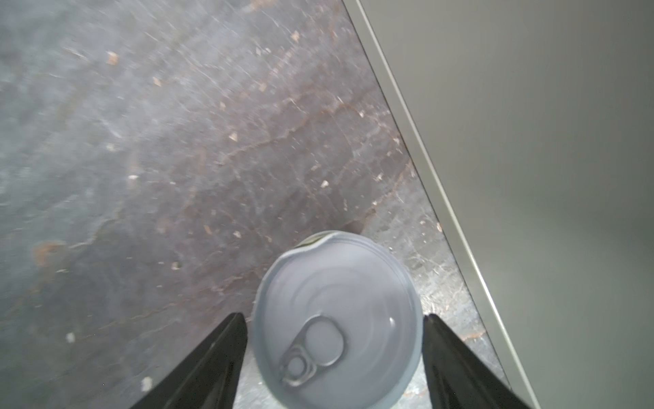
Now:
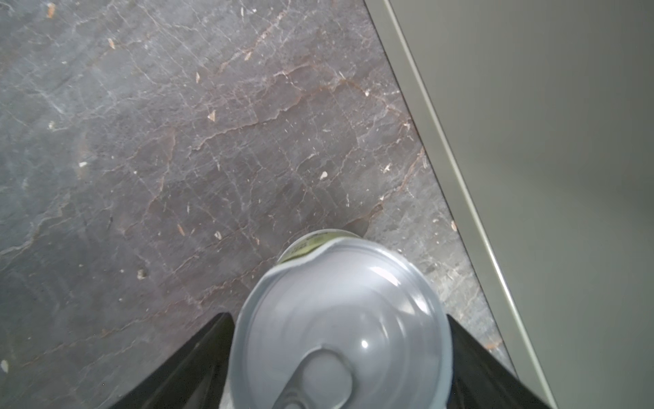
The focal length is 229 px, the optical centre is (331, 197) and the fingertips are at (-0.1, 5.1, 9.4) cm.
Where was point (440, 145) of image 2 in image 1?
[423, 158]
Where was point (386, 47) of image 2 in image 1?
[377, 75]
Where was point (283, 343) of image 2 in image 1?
[292, 309]
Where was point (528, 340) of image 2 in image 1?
[504, 328]
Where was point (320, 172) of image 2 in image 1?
[322, 182]
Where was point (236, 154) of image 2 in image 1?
[252, 167]
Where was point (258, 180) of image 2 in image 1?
[270, 188]
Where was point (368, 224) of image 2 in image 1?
[363, 225]
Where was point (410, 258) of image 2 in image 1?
[400, 255]
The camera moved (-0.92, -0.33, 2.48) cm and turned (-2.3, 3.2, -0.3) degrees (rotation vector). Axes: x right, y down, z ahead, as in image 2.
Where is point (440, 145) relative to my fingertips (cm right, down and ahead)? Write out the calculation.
Same point in image 1: (423, 158)
Lens distortion: small
Corrected for the turn = (423, 158) rotated by (2.3, -3.2, 0.3) degrees = (409, 150)
Parallax in x = 409 − 440 = -31 px
Pixels from centre = 409 − 331 = 78 px
Depth = (focal length × move right − pixels from centre × move ahead) ÷ parallax = (229 × (-0.92) − 78 × 2.48) ÷ (-31) = (-210.68 − 193.44) ÷ (-31) = -404.12 ÷ (-31) = 13.0 cm
Right of the camera ≈ 6.2 cm
Down from the camera ≈ -2.8 cm
Offset = (right, down, depth) − fingertips = (6.2, -2.8, 13.0) − (-0.1, 5.1, 9.4) = (6.3, -7.9, 3.6) cm
Between the fingers? no
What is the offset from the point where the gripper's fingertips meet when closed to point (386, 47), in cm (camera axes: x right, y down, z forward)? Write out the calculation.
Same point in image 1: (377, 75)
Lens distortion: small
Corrected for the turn = (377, 75) rotated by (2.3, -3.2, 0.3) degrees = (365, 64)
Parallax in x = 365 − 386 = -21 px
Pixels from centre = 365 − 331 = 34 px
Depth = (focal length × move right − pixels from centre × move ahead) ÷ parallax = (229 × (-0.92) − 34 × 2.48) ÷ (-21) = (-210.68 − 84.32) ÷ (-21) = -295 ÷ (-21) = 14.0 cm
Right of the camera ≈ 3.4 cm
Down from the camera ≈ -8.6 cm
Offset = (right, down, depth) − fingertips = (3.4, -8.6, 14.0) − (-0.1, 5.1, 9.4) = (3.5, -13.7, 4.6) cm
Between the fingers? no
